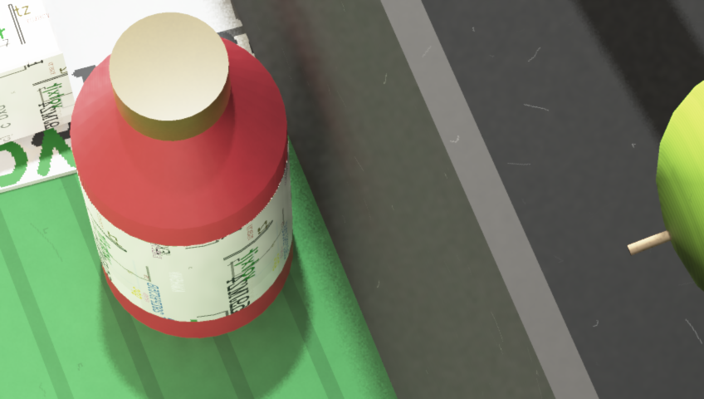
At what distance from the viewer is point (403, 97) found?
1.781 ft

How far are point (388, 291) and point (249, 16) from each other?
11.9 centimetres

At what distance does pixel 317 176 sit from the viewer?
28.55 inches

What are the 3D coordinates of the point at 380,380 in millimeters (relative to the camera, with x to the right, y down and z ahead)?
(8, 53, 731)

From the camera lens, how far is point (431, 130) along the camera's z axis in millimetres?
525

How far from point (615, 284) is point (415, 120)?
0.693 feet

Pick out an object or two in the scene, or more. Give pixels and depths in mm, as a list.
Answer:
- bottle (186, 177): 643 mm

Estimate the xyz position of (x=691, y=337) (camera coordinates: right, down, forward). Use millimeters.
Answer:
(99, 40, 730)

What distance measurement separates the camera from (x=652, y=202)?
2.447ft

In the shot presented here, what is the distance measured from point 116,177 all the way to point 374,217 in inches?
2.67

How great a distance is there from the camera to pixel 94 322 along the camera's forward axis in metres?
0.737

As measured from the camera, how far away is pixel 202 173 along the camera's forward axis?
2.112 feet

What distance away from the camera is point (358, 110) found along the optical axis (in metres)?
0.610

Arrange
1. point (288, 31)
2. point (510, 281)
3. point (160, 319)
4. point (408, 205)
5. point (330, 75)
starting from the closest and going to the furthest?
point (510, 281) → point (408, 205) → point (330, 75) → point (288, 31) → point (160, 319)

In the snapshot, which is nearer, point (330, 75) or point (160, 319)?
point (330, 75)

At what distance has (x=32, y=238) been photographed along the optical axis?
29.41 inches

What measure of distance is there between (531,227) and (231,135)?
5.22 inches

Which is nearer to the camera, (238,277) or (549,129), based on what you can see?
(238,277)
